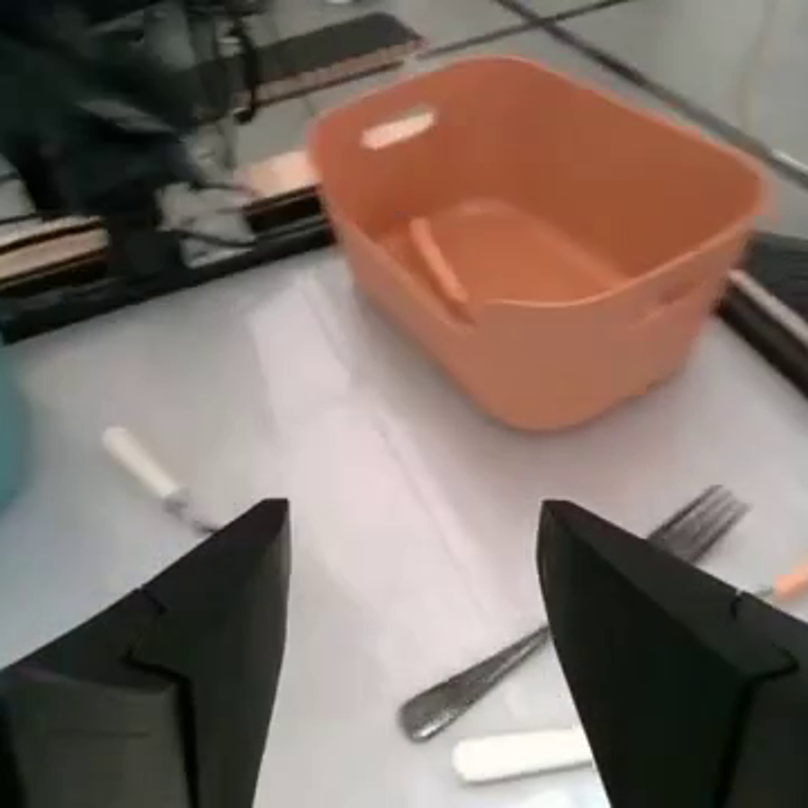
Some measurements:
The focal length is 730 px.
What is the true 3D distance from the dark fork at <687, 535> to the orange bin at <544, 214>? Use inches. Roughly 11.9 in in a straight line.
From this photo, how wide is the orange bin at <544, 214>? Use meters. 0.290 m, roughly.
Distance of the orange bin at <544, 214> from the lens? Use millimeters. It's about 581 mm away.
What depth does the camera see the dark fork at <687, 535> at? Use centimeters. Estimated at 37.5 cm.
